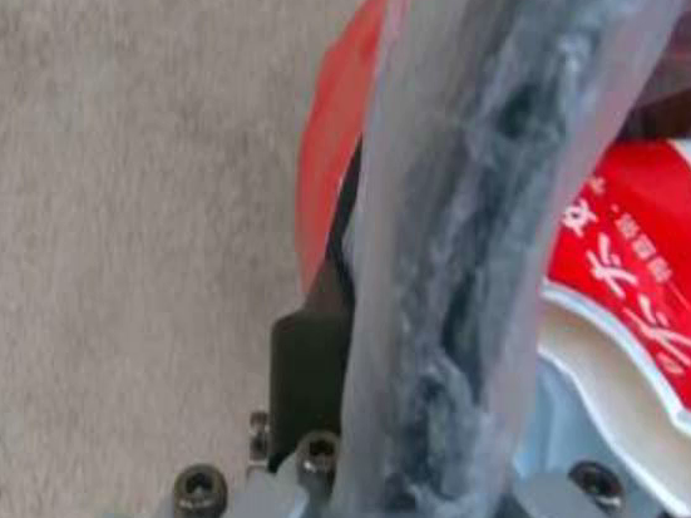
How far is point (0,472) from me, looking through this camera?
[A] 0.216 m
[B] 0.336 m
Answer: [B]
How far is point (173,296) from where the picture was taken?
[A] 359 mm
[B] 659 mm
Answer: [A]
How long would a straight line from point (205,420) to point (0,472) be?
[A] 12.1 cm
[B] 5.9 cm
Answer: [A]
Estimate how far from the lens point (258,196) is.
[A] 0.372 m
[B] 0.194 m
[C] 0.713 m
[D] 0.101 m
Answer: [A]
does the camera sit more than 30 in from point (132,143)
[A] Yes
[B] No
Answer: [B]
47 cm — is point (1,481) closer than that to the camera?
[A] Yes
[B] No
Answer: [A]
